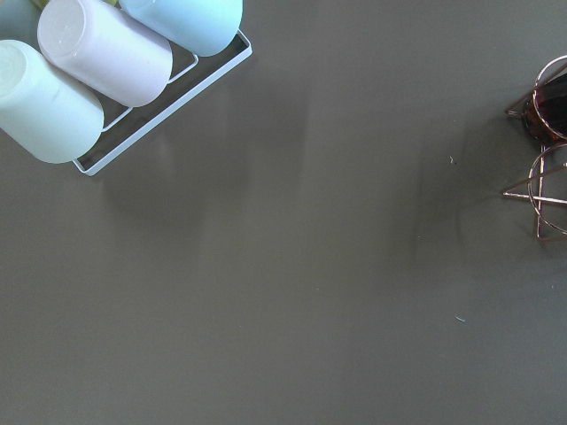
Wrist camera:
Q1. distance camera the surface at column 41, row 87
[inches] Round it. Format: JSON
A1. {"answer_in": 12}

Q2. Tell me the distance from the camera to the surface at column 175, row 302. [inches] Round it. Format: JSON
A2. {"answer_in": 17}

Q3. Say the depth of the surface at column 283, row 412. [inches] Round it. Format: JSON
A3. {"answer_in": 16}

Q4. How far is the surface at column 462, row 310 from where the picture was taken (inches)? Round it. Format: JSON
A4. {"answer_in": 16}

Q5. Distance of the surface at column 34, row 275 from the lens (inches)? Round it. Format: JSON
A5. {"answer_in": 17}

Q6. Let me know whether the surface at column 322, row 280 is farther from the camera than 30 in. Format: JSON
A6. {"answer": false}

